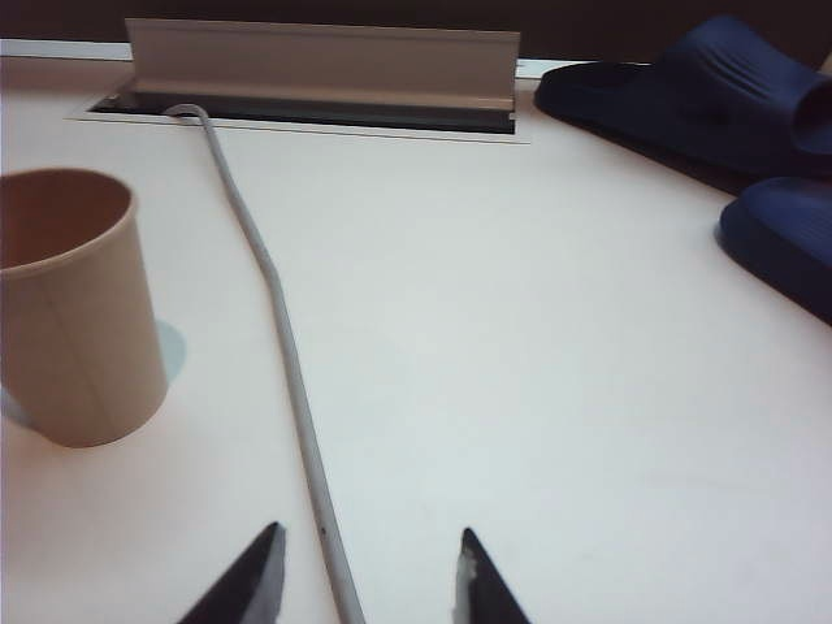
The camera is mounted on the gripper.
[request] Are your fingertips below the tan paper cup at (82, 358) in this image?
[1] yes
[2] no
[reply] [1]
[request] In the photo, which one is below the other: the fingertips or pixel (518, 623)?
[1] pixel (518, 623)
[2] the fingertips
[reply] [1]
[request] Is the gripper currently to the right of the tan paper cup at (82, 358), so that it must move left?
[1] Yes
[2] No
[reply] [1]
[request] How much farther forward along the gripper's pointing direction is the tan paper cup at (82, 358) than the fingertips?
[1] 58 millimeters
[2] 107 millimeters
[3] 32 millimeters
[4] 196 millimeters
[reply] [2]
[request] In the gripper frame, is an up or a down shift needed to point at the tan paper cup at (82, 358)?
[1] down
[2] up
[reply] [1]
